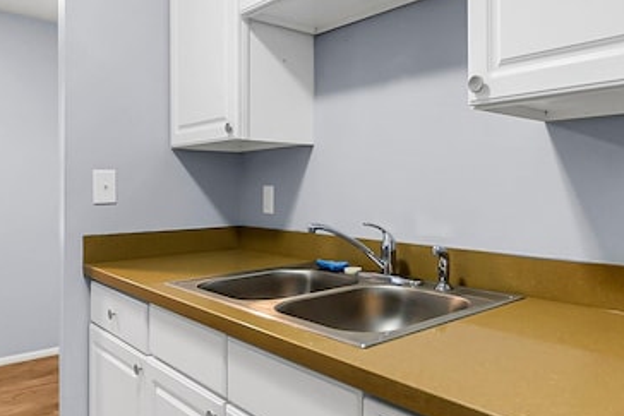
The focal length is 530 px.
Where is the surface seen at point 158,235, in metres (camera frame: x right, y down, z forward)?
(-0.60, 0.11, 2.20)

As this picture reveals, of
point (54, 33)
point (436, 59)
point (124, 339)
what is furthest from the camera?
point (54, 33)

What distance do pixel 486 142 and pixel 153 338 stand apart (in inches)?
42.1

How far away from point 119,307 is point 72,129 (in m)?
0.68

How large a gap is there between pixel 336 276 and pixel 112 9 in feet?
4.37

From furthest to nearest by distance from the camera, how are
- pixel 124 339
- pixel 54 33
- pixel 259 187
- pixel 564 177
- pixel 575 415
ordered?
1. pixel 54 33
2. pixel 259 187
3. pixel 124 339
4. pixel 564 177
5. pixel 575 415

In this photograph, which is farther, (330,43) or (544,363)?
(330,43)

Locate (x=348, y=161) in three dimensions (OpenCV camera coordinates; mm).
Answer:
(132, -160, 1808)

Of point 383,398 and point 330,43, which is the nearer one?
point 383,398

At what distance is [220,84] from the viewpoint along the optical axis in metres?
1.88

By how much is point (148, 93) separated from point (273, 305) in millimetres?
1245

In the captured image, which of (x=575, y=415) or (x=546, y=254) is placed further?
(x=546, y=254)

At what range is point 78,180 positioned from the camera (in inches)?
79.2

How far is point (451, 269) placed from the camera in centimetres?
144

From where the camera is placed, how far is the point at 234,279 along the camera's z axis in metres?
1.66

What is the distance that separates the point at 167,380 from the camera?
1.49m

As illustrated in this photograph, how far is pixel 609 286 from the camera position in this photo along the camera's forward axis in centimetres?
112

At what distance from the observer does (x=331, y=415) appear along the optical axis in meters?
0.93

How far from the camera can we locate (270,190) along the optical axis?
2201mm

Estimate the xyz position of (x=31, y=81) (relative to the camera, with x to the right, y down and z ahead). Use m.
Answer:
(-1.94, -0.89, 3.89)

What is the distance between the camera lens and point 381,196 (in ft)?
5.53

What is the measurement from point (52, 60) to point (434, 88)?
3.39 metres

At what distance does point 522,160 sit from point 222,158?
1.42 metres
